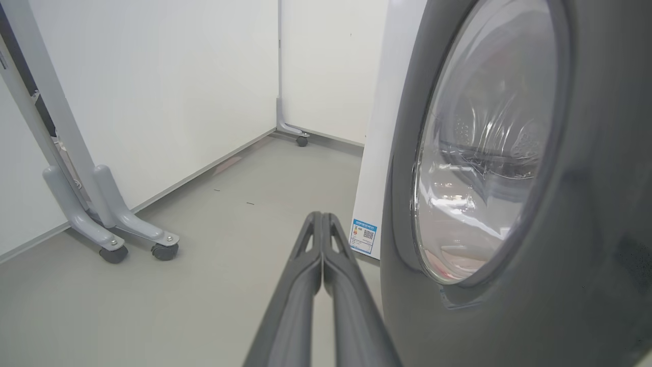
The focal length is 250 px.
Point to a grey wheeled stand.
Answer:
(112, 224)

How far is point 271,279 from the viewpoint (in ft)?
1.80
